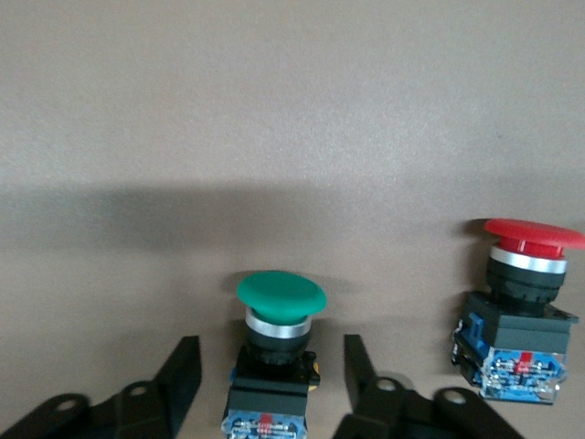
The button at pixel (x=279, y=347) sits 2.3 cm from the gripper's fingertips.
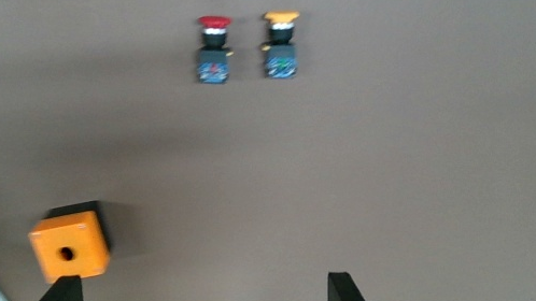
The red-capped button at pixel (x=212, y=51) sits 36.1 cm from the gripper's fingertips.
